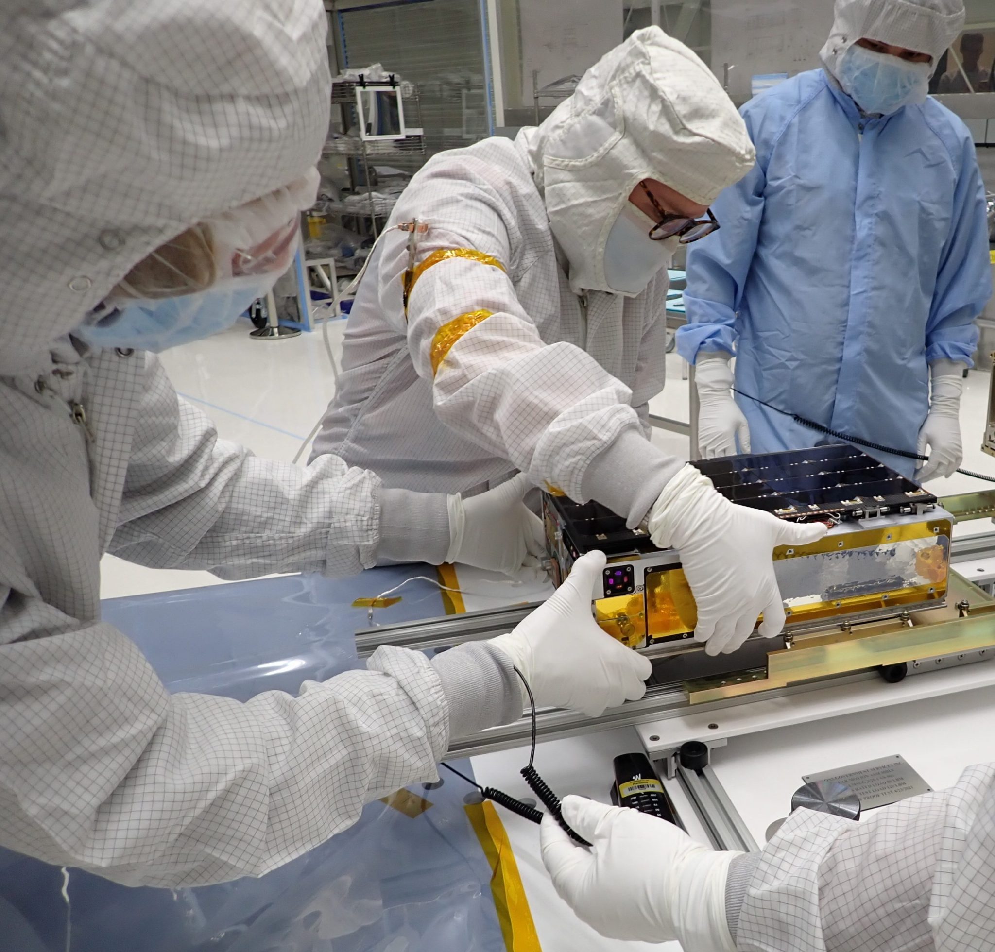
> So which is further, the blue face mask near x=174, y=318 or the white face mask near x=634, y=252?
white face mask
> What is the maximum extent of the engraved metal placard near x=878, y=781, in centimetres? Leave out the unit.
12.5
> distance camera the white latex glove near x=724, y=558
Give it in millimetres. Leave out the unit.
1294
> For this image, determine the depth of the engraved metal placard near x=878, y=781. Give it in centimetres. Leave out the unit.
127.3
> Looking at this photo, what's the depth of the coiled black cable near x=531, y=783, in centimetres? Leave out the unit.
127.0
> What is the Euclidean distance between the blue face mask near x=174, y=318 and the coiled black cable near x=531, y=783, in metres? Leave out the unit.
0.555
